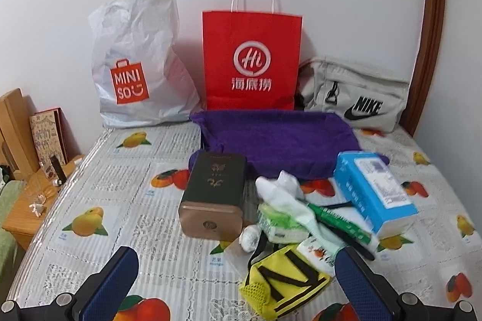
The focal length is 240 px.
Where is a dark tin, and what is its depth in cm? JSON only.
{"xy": [212, 194], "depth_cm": 29.7}
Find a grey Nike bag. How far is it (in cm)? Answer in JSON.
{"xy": [352, 95], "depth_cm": 53.1}
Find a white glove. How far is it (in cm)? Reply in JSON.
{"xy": [285, 193], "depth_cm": 29.5}
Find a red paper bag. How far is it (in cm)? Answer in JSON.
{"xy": [250, 57], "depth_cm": 49.2}
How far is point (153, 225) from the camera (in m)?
0.332
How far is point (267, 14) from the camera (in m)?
0.426
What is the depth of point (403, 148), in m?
0.536
